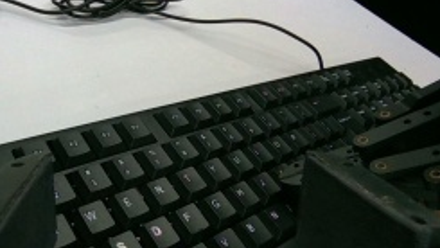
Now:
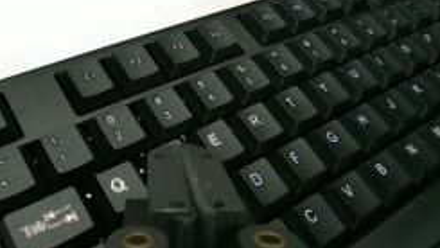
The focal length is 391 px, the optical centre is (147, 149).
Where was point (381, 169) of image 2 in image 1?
[250, 228]
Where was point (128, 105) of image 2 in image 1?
[65, 174]
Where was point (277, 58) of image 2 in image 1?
[179, 146]
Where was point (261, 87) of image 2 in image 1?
[166, 166]
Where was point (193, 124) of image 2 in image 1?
[113, 190]
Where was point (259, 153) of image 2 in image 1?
[161, 212]
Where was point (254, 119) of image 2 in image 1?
[158, 188]
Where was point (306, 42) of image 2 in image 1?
[202, 135]
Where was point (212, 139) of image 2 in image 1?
[126, 201]
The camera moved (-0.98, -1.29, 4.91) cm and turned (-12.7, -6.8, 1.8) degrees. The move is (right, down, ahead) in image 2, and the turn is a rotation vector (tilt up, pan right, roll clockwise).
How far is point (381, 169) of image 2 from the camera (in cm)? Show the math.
Match in image 1: (250, 228)
Lens distortion: small
Corrected for the turn = (250, 228) rotated by (12.7, 6.8, -1.8) degrees = (300, 137)
Shift in x = 300 - 381 = -81 px
Pixels from centre = 300 - 147 = 153 px
Depth = (focal length * move right - pixels from centre * move ahead) / shift = (391 * (-0.98) - 153 * 4.91) / (-81) = (-383.18 - 751.23) / (-81) = -1134.41 / (-81) = 14.0 cm
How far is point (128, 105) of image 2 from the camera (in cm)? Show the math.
Match in image 1: (65, 174)
Lens distortion: small
Corrected for the turn = (65, 174) rotated by (12.7, 6.8, -1.8) degrees = (112, 89)
Shift in x = 112 - 128 = -16 px
Pixels from centre = 112 - 147 = -35 px
Depth = (focal length * move right - pixels from centre * move ahead) / shift = (391 * (-0.98) - (-35) * 4.91) / (-16) = (-383.18 - (-171.85)) / (-16) = -211.33 / (-16) = 13.2 cm
